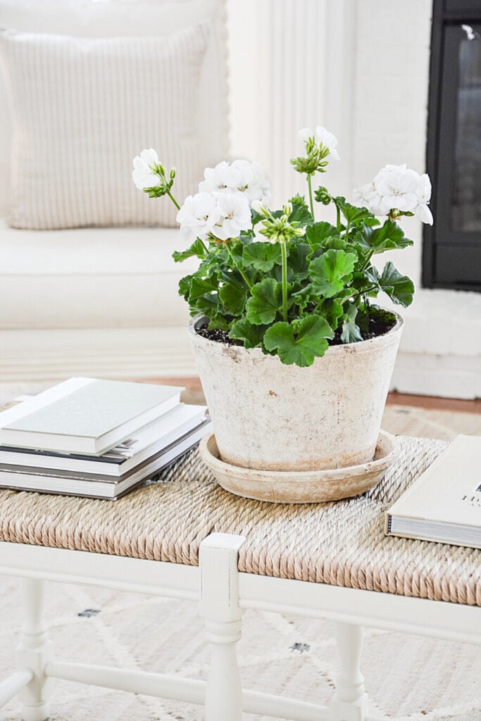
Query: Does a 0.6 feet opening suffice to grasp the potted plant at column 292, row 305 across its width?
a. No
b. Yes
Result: a.
